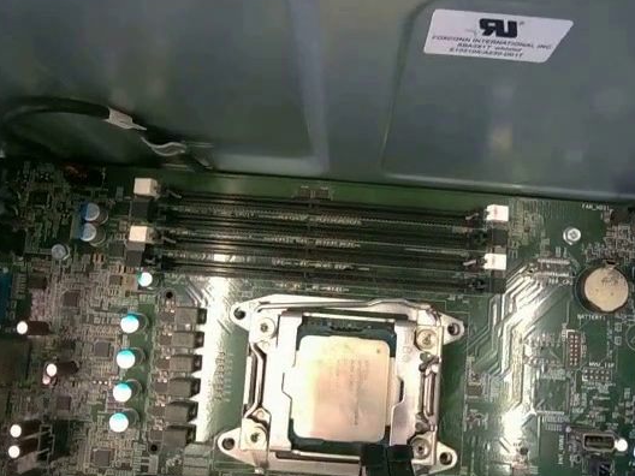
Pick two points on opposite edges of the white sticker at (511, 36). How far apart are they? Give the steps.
True span: about 2.9 cm
Endpoints: (430, 30), (559, 41)
Apparent span = sqrt((559 - 430)^2 + (41 - 30)^2) = 129 px
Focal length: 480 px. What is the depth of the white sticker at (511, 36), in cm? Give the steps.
Depth = focal length * true span / apparent span = 480 * 2.9 / 129 = 10.8 cm
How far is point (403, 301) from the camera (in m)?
0.208
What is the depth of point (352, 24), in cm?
10.7
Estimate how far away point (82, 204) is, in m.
0.212
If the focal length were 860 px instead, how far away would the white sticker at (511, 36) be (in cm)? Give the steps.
Depth = focal length * true span / apparent span = 860 * 2.9 / 129 = 19.3 cm
